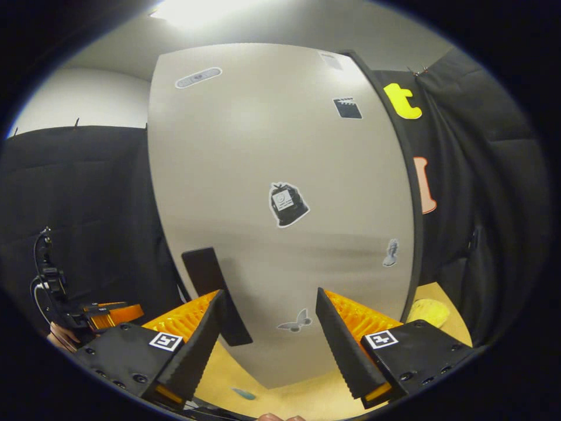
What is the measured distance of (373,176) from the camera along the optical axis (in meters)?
0.212

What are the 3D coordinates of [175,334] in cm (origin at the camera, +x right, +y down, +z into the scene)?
(-5.7, 7.7, 6.8)

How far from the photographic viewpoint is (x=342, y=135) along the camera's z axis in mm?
205

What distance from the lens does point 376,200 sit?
0.699ft

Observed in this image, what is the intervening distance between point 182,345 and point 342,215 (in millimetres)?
204

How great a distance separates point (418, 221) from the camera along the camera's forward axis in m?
0.230

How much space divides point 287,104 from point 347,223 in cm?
17.9

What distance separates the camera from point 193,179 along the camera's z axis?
0.607ft

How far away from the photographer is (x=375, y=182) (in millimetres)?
212

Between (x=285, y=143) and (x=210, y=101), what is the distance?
0.381 feet

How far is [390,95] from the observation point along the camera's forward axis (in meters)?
0.650

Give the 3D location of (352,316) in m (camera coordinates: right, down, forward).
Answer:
(0.048, 0.078, 0.096)

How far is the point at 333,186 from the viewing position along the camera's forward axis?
205 mm

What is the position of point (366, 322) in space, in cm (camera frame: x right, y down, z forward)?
(5.5, 7.7, 8.6)

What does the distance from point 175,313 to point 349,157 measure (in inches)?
9.57

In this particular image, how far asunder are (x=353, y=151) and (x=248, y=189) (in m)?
0.137

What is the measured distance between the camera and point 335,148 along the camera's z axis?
0.670ft

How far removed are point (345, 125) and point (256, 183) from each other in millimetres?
142
